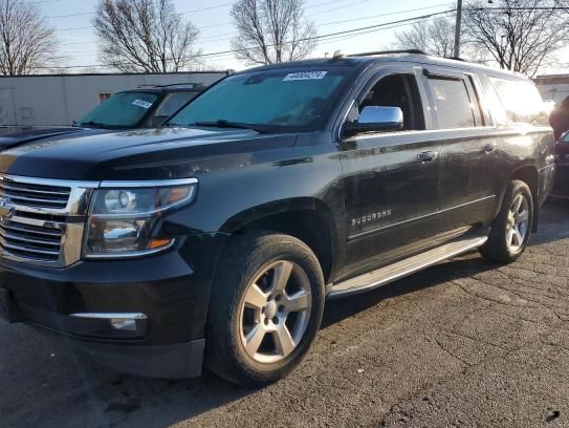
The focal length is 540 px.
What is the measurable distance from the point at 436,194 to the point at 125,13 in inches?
2524

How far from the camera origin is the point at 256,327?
3110 mm

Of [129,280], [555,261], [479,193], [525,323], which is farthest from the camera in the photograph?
[555,261]

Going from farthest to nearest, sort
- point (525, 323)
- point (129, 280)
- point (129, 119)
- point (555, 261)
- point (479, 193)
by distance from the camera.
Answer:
point (129, 119) > point (555, 261) > point (479, 193) > point (525, 323) > point (129, 280)

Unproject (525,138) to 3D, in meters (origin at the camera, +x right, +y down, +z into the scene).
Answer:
(2.54, -0.79, 5.69)

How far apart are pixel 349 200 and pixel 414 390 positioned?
1.23 meters

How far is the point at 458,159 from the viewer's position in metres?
4.61

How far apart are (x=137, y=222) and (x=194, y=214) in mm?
278

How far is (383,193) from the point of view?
12.5 feet

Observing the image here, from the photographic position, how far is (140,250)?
2.60 meters

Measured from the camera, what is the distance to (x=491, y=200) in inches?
206

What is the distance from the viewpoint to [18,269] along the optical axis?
9.14ft

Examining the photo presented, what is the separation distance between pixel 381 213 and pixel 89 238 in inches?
80.8

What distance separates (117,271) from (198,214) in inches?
18.6

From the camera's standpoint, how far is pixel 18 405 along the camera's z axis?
3.01m

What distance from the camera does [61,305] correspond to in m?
2.62

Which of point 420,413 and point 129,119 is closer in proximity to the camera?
point 420,413

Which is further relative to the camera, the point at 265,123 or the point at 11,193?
the point at 265,123

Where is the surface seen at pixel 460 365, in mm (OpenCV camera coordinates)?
(1120, 964, 3442)

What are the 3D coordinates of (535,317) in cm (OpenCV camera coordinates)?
(198, 81, 426)

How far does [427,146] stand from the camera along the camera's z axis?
13.9 ft

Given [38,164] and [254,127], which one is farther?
[254,127]

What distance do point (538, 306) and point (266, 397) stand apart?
263cm
